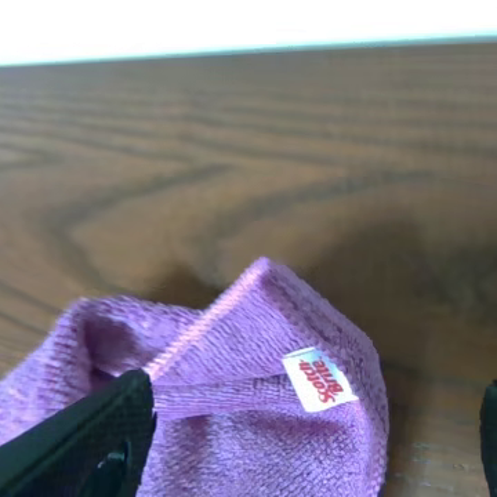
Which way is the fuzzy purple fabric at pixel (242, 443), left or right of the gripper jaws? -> left
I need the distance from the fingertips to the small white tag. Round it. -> I'd put it at 5 cm.
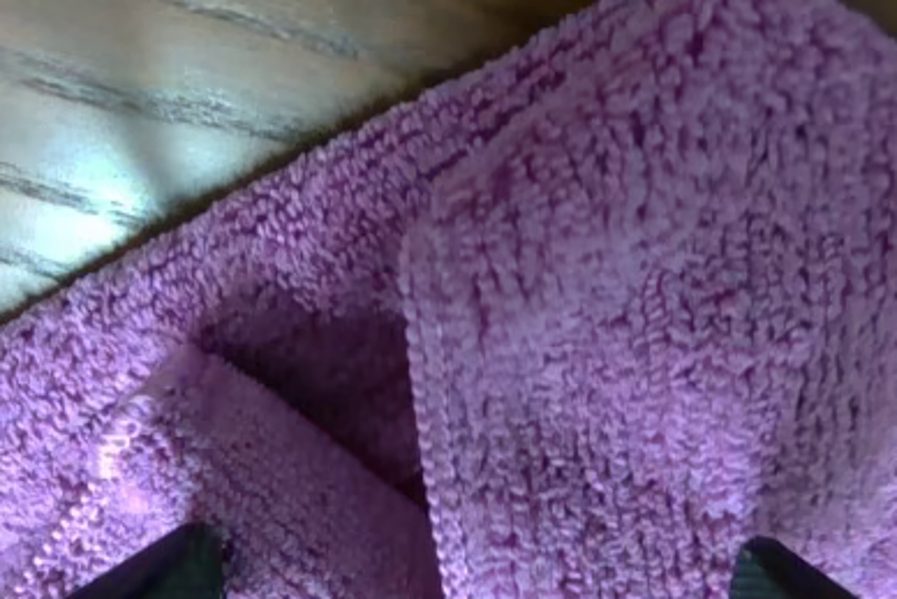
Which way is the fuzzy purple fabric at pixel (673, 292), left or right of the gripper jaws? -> right
